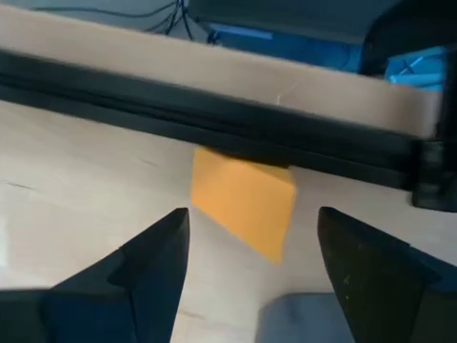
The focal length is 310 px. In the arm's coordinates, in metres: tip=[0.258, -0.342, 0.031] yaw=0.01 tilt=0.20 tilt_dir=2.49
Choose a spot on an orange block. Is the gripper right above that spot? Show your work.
Orange block: at (243, 190)
Spot straight below the gripper: (259, 217)
Gap right in the image ≈ -0.007 m
Gap up in the image ≈ 0.009 m
Image right, in the arm's axes = (cos(yaw), sin(yaw)) = (cos(0.01), sin(0.01)) = (1.000, 0.010)
Image up, in the arm's axes = (-sin(yaw), cos(yaw)) = (-0.010, 1.000)
Move = gap right * image right + gap up * image up = -0.007 * (1.000, 0.010) + 0.009 * (-0.010, 1.000) = (-0.007, 0.009) m
New position = tip + move = (0.258, -0.342) + (-0.007, 0.009) = (0.251, -0.333) m
Length of the move = sqrt((-0.007)^2 + 0.009^2) = 0.011 m
Lined up (within 0.02 m)? 0.011 < 0.02, so yes
